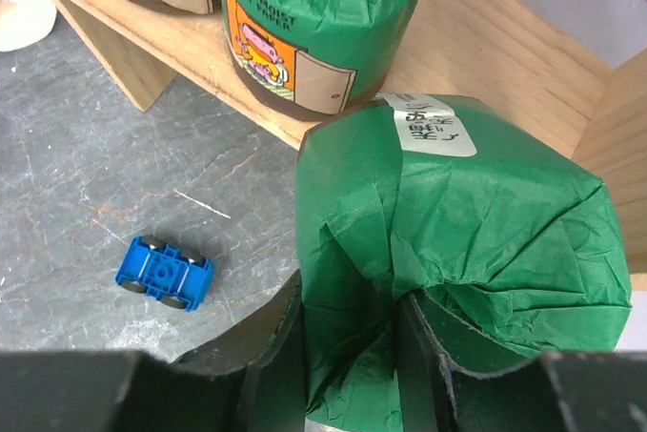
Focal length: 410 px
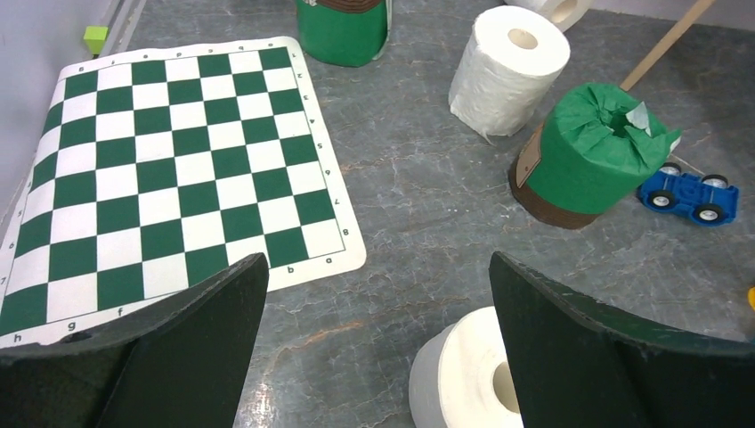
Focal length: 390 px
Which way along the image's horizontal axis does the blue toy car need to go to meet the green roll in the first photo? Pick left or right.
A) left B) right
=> B
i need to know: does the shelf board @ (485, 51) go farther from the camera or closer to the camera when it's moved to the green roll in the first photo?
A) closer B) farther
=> A
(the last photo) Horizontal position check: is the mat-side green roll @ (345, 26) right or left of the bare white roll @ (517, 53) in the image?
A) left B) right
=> A
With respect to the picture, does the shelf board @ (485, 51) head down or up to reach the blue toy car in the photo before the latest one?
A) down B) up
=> A
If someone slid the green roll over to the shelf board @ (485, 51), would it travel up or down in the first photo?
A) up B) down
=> A
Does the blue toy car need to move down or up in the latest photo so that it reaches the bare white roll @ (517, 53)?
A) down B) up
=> B
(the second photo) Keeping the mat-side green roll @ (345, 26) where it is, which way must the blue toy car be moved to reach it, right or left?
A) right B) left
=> B
